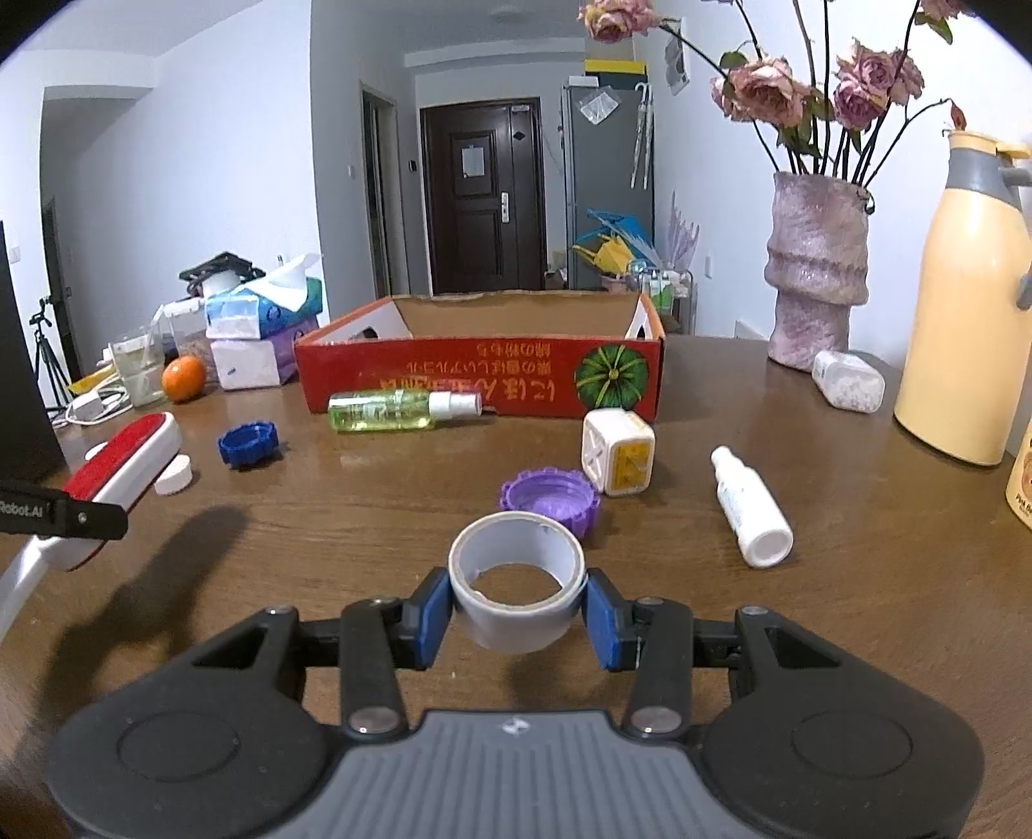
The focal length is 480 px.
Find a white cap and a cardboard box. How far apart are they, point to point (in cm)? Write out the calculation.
White cap: pixel (446, 406), depth: about 38.2 cm
Cardboard box: pixel (539, 353), depth: about 36.9 cm
Gap across the image: about 8.4 cm
Depth gap = 38.2 - 36.9 = 1.3 cm
Distance = sqrt(gap across the image^2 + depth gap^2) = sqrt(8.4^2 + 1.3^2) = 8.5 cm
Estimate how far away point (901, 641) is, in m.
0.169
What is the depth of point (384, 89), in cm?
300.9
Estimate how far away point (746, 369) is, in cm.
50.5
